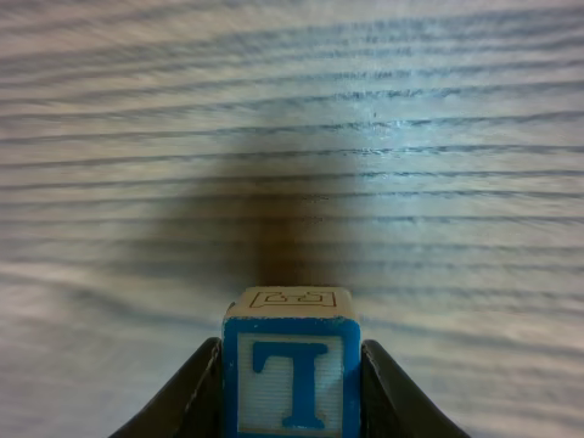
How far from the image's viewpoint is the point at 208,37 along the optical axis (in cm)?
12.1

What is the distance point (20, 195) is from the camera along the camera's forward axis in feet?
0.419

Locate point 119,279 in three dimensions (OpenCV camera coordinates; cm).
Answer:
(-5.6, 2.0, 12.8)

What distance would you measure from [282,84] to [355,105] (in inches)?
0.92

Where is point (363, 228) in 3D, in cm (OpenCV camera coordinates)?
(2.2, 0.3, 12.3)

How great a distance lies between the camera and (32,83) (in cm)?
12.5

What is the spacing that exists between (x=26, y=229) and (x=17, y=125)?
0.110 ft

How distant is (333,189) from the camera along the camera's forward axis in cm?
12.3

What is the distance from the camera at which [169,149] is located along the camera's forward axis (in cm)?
12.4

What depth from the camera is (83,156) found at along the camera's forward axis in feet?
0.413

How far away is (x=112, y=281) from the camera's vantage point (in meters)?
0.128

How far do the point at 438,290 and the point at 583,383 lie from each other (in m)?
0.055

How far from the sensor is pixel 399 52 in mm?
119

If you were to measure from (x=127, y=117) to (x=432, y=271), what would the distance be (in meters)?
0.108

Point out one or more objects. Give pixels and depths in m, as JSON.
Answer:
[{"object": "block", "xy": [288, 383], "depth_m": 0.083}]
